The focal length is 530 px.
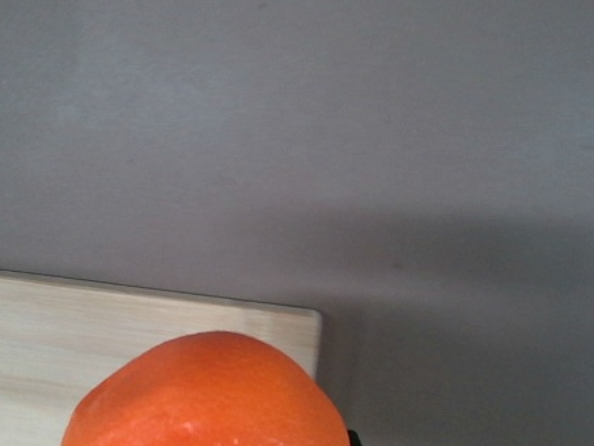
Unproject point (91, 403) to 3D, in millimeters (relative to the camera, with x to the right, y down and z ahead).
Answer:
(-48, 42, 117)

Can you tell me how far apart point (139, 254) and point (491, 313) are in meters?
0.190

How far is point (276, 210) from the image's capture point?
0.278 meters

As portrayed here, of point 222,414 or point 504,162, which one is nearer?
point 222,414

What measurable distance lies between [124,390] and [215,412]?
0.023 metres

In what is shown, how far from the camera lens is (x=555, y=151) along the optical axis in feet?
0.896

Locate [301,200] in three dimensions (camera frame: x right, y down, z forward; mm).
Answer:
(2, -11, 278)

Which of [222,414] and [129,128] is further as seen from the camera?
[129,128]

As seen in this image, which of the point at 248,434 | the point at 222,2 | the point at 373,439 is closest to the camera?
the point at 248,434

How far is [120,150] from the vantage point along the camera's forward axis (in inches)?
10.90

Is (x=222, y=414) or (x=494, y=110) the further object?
(x=494, y=110)

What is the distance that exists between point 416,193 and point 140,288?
154 millimetres

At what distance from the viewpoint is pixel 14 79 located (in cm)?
27.5

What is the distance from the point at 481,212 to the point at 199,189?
0.477 ft

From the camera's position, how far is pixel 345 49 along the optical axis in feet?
0.886

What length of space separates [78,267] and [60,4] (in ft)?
0.451

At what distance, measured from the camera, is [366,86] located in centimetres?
27.2

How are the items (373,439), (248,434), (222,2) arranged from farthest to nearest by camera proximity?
(373,439) → (222,2) → (248,434)

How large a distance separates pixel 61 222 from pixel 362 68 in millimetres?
178

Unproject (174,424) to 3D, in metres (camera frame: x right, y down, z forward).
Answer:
(-0.025, 0.042, 0.105)

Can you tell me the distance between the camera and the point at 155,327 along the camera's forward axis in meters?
0.271

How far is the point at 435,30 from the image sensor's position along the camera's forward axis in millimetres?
269

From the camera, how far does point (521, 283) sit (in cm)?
28.0
